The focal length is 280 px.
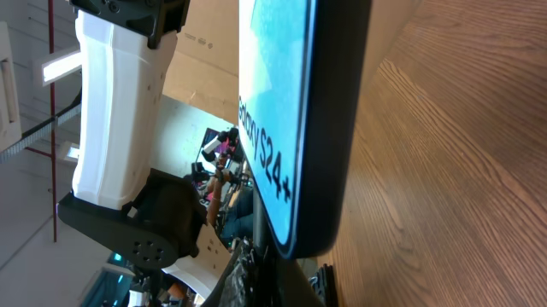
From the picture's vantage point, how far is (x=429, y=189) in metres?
0.401

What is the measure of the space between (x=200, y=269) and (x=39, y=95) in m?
3.781

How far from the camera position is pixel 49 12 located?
282.7cm

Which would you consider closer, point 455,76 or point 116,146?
point 116,146

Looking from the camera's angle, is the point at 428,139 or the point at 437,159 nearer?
the point at 437,159

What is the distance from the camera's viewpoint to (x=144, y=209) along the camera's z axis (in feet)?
0.966

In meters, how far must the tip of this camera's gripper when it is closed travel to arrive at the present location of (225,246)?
0.316

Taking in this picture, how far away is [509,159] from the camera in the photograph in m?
0.309

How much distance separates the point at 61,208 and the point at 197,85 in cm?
60.1

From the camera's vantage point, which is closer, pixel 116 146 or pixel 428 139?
pixel 116 146

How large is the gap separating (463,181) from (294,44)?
0.395 meters

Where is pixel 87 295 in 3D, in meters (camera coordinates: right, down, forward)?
(-2.801, 2.196, 4.193)

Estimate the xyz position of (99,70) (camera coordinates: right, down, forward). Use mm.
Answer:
(-132, -63, 212)

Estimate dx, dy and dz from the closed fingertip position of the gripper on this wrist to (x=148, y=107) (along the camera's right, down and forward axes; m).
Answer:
(-0.108, -0.074, 0.149)

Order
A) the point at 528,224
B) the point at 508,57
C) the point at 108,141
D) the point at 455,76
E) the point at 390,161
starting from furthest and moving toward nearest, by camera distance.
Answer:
the point at 390,161 > the point at 455,76 > the point at 508,57 > the point at 528,224 > the point at 108,141

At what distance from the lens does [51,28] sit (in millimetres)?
2873

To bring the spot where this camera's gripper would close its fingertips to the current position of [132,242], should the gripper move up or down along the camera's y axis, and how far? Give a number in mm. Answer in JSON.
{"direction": "down", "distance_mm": 59}

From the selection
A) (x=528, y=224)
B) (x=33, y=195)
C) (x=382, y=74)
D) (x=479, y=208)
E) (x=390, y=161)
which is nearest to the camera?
(x=528, y=224)

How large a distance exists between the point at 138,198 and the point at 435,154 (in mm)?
413

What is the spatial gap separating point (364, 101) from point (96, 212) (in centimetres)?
63.9

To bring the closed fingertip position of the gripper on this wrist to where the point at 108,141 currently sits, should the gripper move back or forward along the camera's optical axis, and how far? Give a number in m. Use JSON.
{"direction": "forward", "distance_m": 0.149}

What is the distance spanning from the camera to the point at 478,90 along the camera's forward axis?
1.269 ft

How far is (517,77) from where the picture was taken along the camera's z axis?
1.114 ft

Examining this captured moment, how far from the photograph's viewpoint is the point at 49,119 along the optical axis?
313.0 centimetres

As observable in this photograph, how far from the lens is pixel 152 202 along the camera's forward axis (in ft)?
0.997

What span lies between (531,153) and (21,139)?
3718mm

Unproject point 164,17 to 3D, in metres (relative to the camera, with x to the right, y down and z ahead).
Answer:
(-0.078, -0.099, 0.201)
